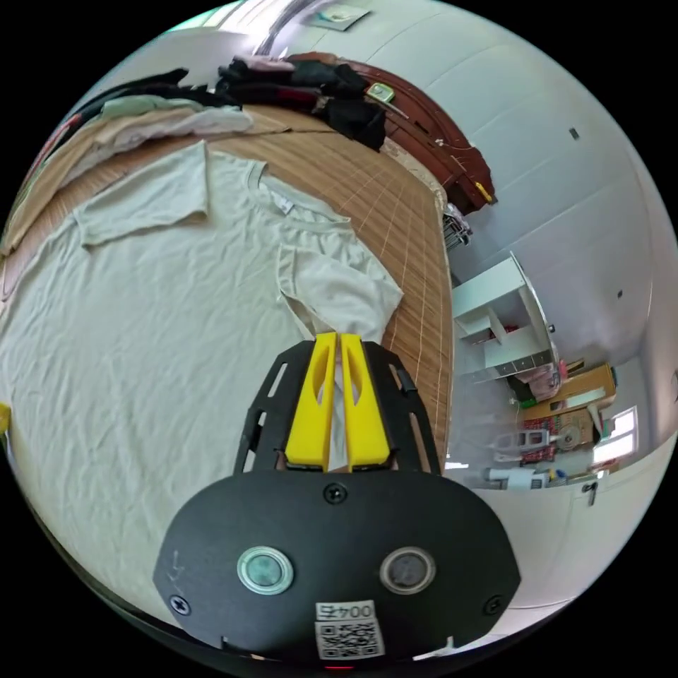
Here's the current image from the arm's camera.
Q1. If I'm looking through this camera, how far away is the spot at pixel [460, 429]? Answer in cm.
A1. 128.8 centimetres

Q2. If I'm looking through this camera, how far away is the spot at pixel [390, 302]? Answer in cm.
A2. 31.4 centimetres

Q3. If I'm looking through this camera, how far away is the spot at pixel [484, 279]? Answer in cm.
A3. 129.8 centimetres

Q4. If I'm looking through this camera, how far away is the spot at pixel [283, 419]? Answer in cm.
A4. 6.9 centimetres

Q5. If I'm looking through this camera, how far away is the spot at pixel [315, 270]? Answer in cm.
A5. 26.3 centimetres

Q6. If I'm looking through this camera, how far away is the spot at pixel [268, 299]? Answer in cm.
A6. 21.7 centimetres

